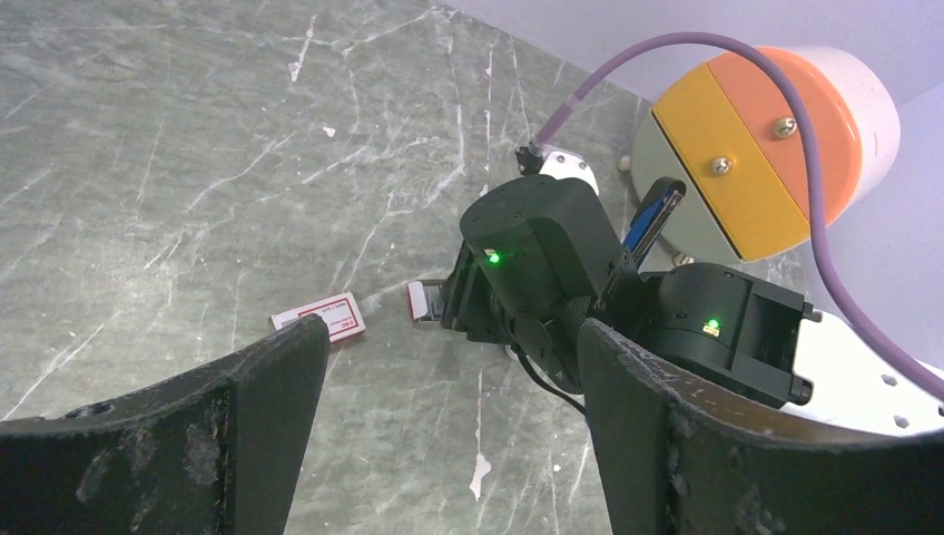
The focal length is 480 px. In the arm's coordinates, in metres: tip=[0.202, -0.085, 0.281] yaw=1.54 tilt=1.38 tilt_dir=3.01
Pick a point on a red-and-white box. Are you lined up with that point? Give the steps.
Red-and-white box: at (338, 311)
Spot straight below the gripper: (297, 434)
Offset right in the image ≈ 0.015 m
Offset up in the image ≈ 0.099 m
Image right, in the arm's axes = (cos(yaw), sin(yaw)) = (cos(1.54), sin(1.54)) = (0.031, 1.000)
Image up, in the arm's axes = (-sin(yaw), cos(yaw)) = (-1.000, 0.031)
Move = offset right × image right + offset up × image up = 0.015 × (0.031, 1.000) + 0.099 × (-1.000, 0.031) = (-0.099, 0.018) m
Goal = tip + move = (0.202, -0.085) + (-0.099, 0.018) = (0.103, -0.067) m
Length of the move = √((-0.099)² + 0.018²) = 0.101 m
Lined up (within 0.02 m)? 0.101 ≥ 0.02, so no
